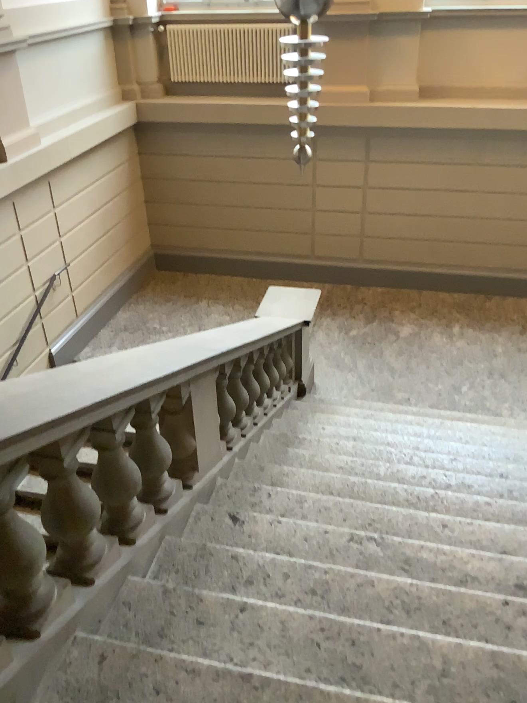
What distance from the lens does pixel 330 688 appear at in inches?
69.6

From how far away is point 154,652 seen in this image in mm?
1904

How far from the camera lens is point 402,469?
3.78 m

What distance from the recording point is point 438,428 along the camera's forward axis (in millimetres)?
4821

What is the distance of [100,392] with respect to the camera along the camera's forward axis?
6.17 feet

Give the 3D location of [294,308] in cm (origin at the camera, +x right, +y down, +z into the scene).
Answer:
(22, -30, 445)

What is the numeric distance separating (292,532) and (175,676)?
1.10 metres

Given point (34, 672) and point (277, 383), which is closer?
point (34, 672)

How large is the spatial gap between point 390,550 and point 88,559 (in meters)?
1.28

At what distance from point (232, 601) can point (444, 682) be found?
2.41 ft

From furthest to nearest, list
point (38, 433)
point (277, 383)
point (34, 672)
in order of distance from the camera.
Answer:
point (277, 383) > point (34, 672) > point (38, 433)

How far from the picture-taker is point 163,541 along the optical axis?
8.53ft

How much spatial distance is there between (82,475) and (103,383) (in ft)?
1.12

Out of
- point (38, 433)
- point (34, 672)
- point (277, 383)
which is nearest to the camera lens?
point (38, 433)

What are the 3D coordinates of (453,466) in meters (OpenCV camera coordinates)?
(1.16, 0.71, 3.89)

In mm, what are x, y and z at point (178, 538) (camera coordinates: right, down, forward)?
(-356, 782, 2657)

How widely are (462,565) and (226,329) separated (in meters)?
1.67

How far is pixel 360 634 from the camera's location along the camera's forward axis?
210 cm

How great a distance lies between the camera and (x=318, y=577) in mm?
2459

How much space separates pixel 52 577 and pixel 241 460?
1.80m

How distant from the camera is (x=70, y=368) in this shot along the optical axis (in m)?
2.04
